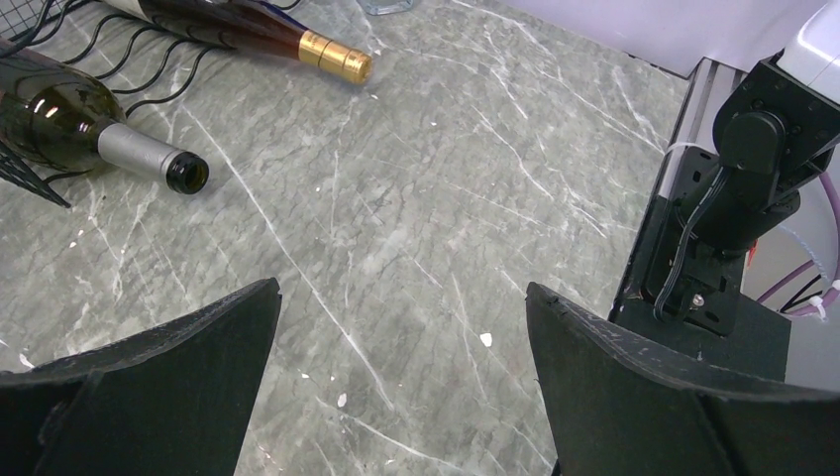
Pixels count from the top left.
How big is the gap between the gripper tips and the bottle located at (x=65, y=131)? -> 0.28 m.
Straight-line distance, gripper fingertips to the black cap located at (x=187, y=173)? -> 0.22 m.
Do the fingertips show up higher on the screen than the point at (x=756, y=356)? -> Yes.
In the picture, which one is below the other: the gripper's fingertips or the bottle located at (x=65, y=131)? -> The gripper's fingertips.
